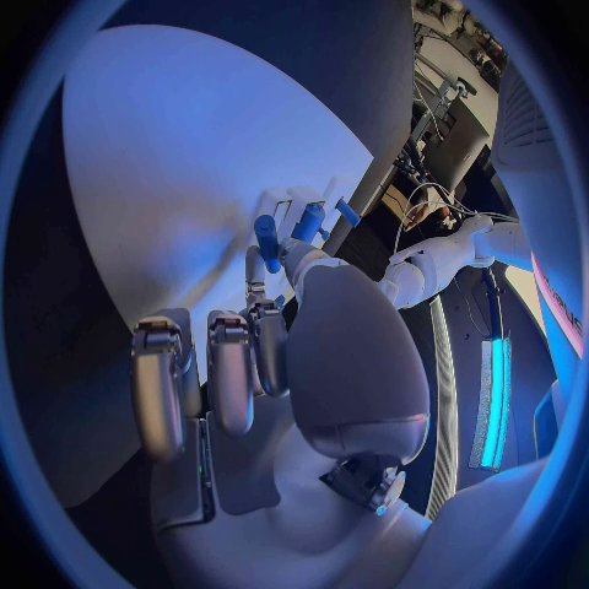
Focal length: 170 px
Estimate the distance from the camera to the point at (x=223, y=273). [millimetres] Format: JSON
Answer: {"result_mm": 137}
Length of the straight line joining the point at (x=277, y=205) and the point at (x=403, y=259) (millimetres)? Format: JSON
Answer: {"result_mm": 346}
Quick check: how far is the point at (x=217, y=261) from the point at (x=233, y=216) (millimetres)? Format: JSON
Answer: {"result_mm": 33}
Is the point at (x=277, y=205) or is the point at (x=403, y=259) the farther one from the camera? Format: JSON
Answer: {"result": "point at (x=403, y=259)"}
Camera-to-point at (x=149, y=271) range (millimetres)? Format: JSON
Answer: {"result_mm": 71}
